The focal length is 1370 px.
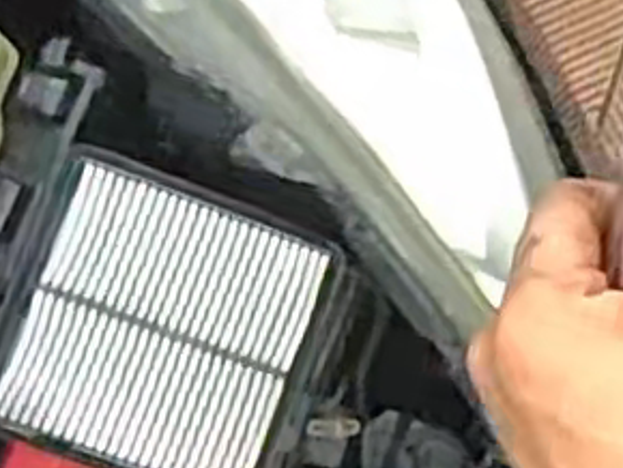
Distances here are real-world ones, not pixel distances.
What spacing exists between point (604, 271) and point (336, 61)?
0.522 metres

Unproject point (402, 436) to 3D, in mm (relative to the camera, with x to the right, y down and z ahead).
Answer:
(53, 117, 795)

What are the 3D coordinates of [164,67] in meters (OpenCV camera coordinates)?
(-0.080, -0.090, 0.748)

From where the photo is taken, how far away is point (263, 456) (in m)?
0.760

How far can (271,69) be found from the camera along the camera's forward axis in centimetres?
75.1

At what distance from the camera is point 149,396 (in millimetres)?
744

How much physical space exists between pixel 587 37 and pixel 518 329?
1245mm

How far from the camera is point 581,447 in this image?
1.250ft

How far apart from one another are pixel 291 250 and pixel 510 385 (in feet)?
1.239

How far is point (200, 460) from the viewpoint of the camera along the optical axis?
2.459 feet

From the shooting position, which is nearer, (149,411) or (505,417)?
(505,417)

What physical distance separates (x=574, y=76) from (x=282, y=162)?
34.39 inches

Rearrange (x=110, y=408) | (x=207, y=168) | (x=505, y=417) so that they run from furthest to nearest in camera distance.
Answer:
(x=207, y=168), (x=110, y=408), (x=505, y=417)

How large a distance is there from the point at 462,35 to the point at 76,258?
0.315 m

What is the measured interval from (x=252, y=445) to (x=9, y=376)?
0.442 ft

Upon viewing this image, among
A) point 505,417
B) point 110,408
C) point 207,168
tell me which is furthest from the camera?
point 207,168

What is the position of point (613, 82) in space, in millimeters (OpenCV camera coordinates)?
(346, -173, 1558)

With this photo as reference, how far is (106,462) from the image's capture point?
74.5 cm

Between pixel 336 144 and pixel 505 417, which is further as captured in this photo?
pixel 336 144

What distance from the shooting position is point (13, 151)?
0.790 metres

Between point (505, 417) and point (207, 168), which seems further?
point (207, 168)

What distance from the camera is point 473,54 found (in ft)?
2.980

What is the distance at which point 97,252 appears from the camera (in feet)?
2.447
